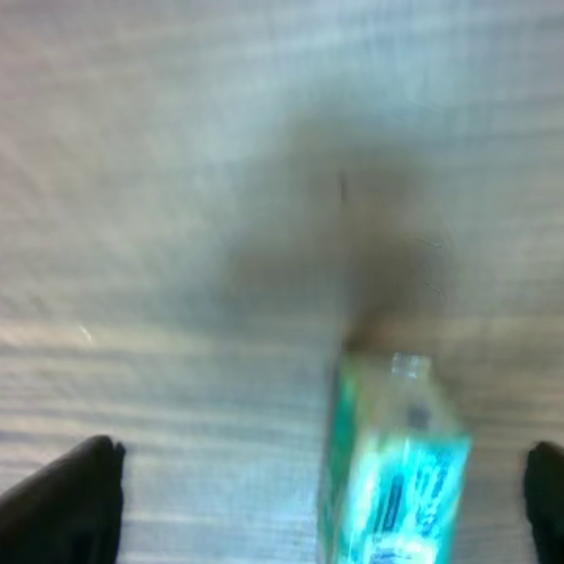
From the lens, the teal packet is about 4.2 inches away.
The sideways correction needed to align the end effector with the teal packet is 0.5 inches to the right.
